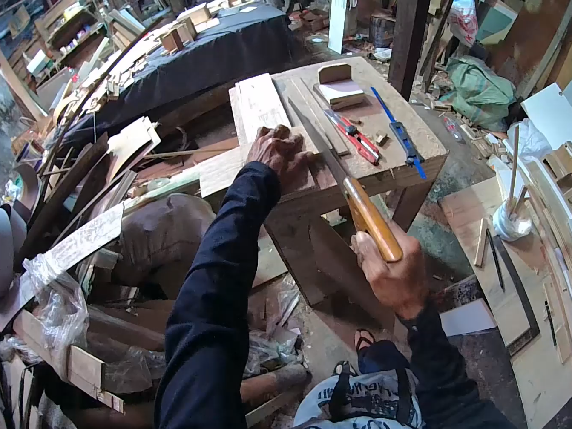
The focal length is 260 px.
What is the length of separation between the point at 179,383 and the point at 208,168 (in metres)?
0.383

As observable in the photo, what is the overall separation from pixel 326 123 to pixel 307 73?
9.11 inches

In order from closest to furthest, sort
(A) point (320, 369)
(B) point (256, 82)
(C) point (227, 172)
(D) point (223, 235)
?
(D) point (223, 235)
(C) point (227, 172)
(B) point (256, 82)
(A) point (320, 369)

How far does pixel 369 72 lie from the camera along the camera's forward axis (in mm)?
614

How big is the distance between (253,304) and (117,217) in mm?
918

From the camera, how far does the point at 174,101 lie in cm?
174.7

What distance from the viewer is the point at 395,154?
1.519 feet

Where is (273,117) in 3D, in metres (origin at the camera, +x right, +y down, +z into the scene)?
(-0.032, -0.209, 0.540)

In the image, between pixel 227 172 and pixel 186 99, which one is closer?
pixel 227 172

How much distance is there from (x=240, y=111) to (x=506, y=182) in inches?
26.25

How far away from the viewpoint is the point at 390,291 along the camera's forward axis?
0.257 m

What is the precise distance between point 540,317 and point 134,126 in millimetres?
1624

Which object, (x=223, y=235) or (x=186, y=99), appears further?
(x=186, y=99)

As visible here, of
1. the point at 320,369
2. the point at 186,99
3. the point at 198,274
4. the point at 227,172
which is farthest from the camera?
the point at 186,99

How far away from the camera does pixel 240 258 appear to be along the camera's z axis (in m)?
0.347

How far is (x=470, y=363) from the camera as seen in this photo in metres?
0.949

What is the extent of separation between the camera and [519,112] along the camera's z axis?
145.6 cm

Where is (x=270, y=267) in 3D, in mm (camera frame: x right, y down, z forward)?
(-87, 285, 1395)

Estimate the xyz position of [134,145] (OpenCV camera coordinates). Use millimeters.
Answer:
(-636, -295, 936)

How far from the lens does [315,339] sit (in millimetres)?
1220

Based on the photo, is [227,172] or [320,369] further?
[320,369]

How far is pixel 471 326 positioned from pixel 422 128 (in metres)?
0.721

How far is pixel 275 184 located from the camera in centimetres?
40.9
